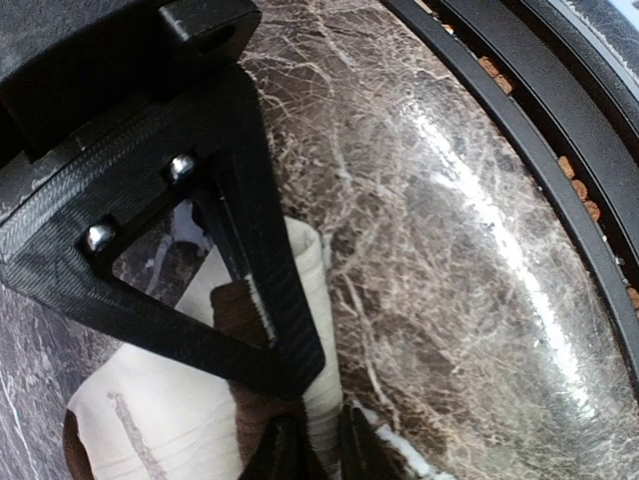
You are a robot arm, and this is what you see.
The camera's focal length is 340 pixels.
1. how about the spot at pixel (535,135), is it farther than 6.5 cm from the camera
yes
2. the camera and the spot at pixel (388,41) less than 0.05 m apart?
no
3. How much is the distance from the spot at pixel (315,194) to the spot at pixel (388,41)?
6.4 cm
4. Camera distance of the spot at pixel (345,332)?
10.4 cm
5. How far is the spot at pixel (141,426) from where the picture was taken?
12.1 cm
